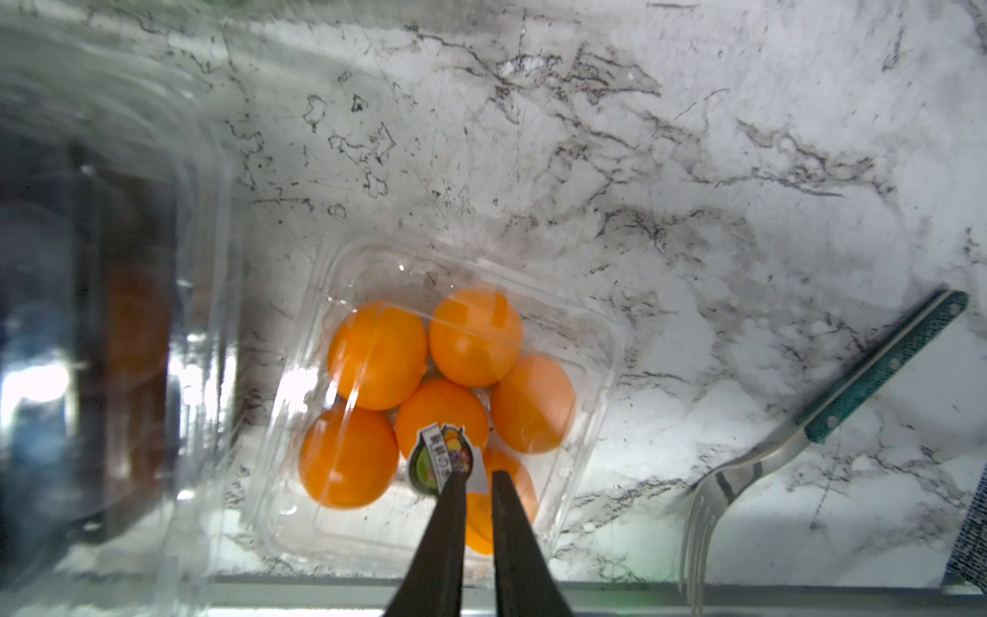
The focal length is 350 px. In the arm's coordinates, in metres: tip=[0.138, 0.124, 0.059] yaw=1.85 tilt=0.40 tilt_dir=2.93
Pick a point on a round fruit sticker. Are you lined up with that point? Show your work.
Round fruit sticker: at (441, 459)
Going straight down, the gripper lands at: (470, 451)
Gap right in the picture: about -0.009 m
Gap up in the picture: about 0.000 m
Picture right, in the arm's axes = (cos(yaw), sin(yaw)) = (cos(1.85), sin(1.85)) = (-0.276, 0.961)
Picture up, in the arm's axes = (-sin(yaw), cos(yaw)) = (-0.961, -0.276)
Move = gap right * picture right + gap up * picture up = -0.009 * (-0.276, 0.961) + 0.000 * (-0.961, -0.276) = (0.002, -0.009) m
New position = tip + move = (0.138, 0.124) + (0.002, -0.009) = (0.140, 0.115) m
Distance to move = sqrt(0.002^2 + (-0.009)^2) = 0.009 m
Lined up (within 0.02 m)? 0.009 < 0.02, so yes
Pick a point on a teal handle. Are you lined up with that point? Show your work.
Teal handle: at (863, 383)
Going straight down, the gripper lands at: (470, 451)
Gap right in the picture: about 0.216 m
Gap up in the picture: about 0.001 m
Picture right, in the arm's axes = (cos(yaw), sin(yaw)) = (cos(1.85), sin(1.85)) = (-0.276, 0.961)
Picture up, in the arm's axes = (-sin(yaw), cos(yaw)) = (-0.961, -0.276)
Move = gap right * picture right + gap up * picture up = 0.216 * (-0.276, 0.961) + 0.001 * (-0.961, -0.276) = (-0.061, 0.207) m
New position = tip + move = (0.138, 0.124) + (-0.061, 0.207) = (0.077, 0.331) m
Distance to move = sqrt((-0.061)^2 + 0.207^2) = 0.216 m
Lined up (within 0.02 m)? 0.216 >= 0.02, so no
